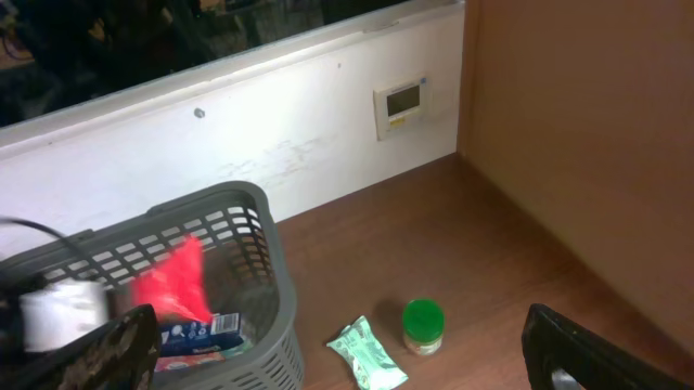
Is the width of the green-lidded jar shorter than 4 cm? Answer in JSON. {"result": false}
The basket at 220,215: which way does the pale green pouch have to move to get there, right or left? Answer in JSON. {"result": "left"}
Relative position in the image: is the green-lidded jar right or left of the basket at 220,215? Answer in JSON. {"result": "right"}
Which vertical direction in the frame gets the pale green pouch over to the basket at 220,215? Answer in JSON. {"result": "up"}
